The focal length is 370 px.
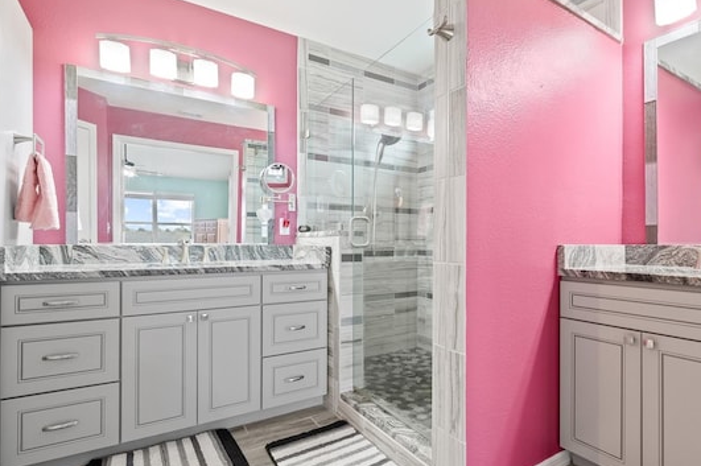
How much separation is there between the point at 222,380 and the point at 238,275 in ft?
1.85

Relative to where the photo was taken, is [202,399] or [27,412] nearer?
[27,412]

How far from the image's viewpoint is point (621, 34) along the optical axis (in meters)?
1.97

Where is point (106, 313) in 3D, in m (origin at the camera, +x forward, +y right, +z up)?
(1.76, -1.11, -0.37)

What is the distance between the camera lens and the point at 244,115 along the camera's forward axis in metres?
2.76

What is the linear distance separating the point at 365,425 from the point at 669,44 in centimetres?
251

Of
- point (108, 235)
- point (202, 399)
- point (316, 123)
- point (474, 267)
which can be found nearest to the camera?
point (474, 267)

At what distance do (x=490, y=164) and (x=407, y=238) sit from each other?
1313mm

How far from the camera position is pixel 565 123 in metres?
1.65

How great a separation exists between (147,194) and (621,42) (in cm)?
288

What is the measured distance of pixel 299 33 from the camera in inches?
115

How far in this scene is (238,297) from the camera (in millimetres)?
2068

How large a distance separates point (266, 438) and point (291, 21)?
2.74 m

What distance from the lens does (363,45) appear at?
120 inches

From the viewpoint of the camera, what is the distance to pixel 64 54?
2.28 m

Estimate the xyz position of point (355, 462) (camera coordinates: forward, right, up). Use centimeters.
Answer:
(171, 3, -108)

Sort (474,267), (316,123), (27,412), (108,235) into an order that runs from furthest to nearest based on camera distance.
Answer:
(316,123)
(108,235)
(27,412)
(474,267)

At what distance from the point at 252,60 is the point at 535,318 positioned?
2.54 m

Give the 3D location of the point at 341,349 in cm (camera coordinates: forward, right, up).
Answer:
(229, -5, -72)

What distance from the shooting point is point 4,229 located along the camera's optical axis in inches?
69.1

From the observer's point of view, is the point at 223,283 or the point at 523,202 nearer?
the point at 523,202

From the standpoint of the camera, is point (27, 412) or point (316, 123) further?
point (316, 123)

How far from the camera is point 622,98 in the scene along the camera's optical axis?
1.95 metres
